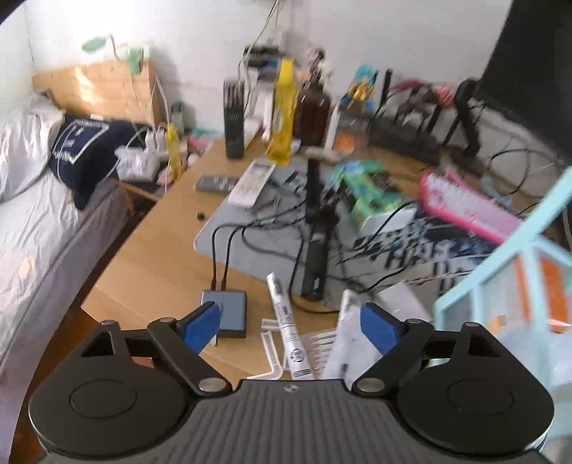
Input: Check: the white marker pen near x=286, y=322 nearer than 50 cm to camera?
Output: Yep
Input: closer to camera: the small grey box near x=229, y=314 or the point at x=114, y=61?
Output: The small grey box near x=229, y=314
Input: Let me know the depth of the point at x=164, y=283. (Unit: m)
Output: 0.327 m
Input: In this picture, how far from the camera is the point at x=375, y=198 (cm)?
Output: 38.7 cm
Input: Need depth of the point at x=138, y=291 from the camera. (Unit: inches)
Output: 12.4 in
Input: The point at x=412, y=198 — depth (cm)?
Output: 48.1 cm
